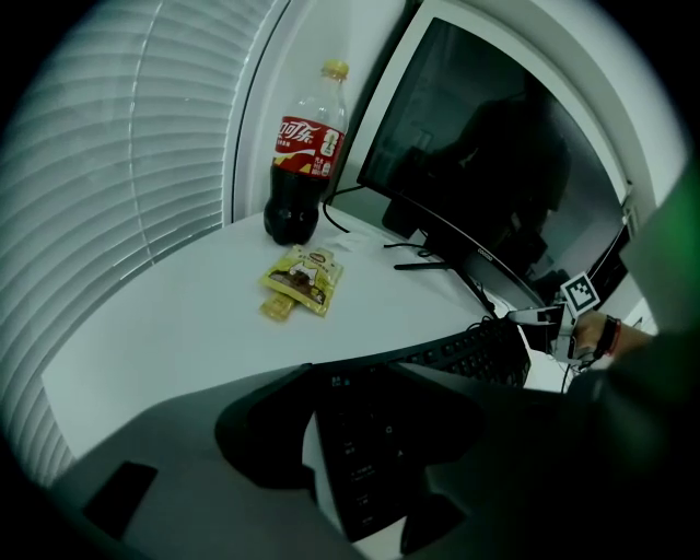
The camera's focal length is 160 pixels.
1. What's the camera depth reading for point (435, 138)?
~8.1 inches
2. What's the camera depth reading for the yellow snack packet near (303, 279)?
~7.1 inches
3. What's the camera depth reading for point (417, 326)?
~8.5 inches
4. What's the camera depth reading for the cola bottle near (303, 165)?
~6.3 inches
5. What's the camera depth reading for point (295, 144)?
~5.7 inches
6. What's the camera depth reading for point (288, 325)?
~5.9 inches
